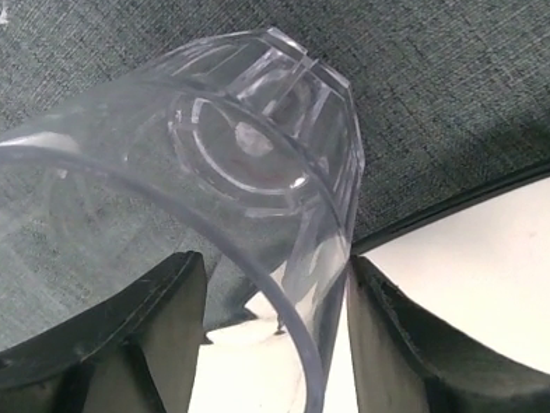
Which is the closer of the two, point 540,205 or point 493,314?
point 540,205

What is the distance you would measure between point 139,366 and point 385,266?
96 millimetres

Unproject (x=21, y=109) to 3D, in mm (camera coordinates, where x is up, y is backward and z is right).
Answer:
(34, -197, -90)

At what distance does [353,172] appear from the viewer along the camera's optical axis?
0.513 ft

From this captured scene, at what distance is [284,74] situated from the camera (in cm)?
14.5

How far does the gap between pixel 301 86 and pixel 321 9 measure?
21 mm

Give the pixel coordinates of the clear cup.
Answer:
(185, 184)

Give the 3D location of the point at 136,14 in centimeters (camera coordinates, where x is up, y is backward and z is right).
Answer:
(5.6, -16.0, -4.0)

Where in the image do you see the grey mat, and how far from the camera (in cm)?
(508,2), 12.9 cm

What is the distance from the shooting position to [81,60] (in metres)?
0.18

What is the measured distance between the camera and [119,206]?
0.670 feet

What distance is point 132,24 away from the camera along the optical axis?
16.2 centimetres

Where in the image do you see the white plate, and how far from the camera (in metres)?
(536, 268), 0.151 metres

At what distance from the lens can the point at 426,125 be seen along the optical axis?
152 mm

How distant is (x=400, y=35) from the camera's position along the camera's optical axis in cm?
14.1

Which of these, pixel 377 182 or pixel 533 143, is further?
pixel 377 182

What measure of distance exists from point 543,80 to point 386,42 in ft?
0.13

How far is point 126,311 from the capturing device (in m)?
0.10

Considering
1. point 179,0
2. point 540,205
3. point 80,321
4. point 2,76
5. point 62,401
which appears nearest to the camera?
point 62,401

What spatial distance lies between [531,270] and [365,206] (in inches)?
2.03
